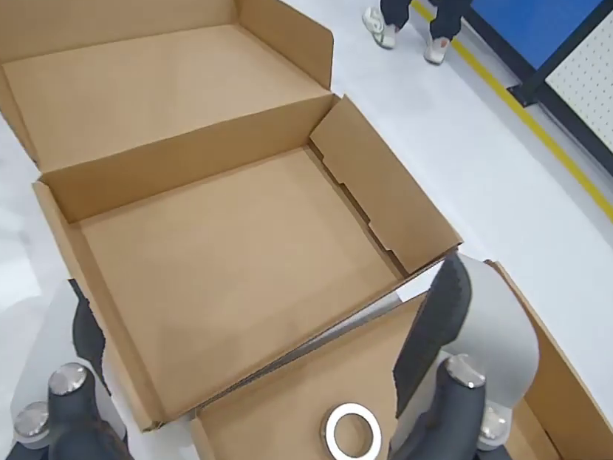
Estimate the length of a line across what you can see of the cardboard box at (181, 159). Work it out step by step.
Real span ≈ 29.9 cm
Edge pixels: (48, 220), (331, 93)
Apparent span = √((331 - 48)² + (220 - 93)²) = 310 px
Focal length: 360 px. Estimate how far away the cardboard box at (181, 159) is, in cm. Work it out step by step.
Distance from the camera = focal length × real span / apparent span = 360 × 29.9 / 310 = 34.7 cm
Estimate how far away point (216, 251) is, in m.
0.347
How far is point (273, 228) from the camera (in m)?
0.371
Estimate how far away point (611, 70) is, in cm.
129.1
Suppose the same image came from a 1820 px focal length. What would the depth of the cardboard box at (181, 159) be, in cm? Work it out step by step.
Distance from the camera = focal length × real span / apparent span = 1820 × 29.9 / 310 = 175.5 cm
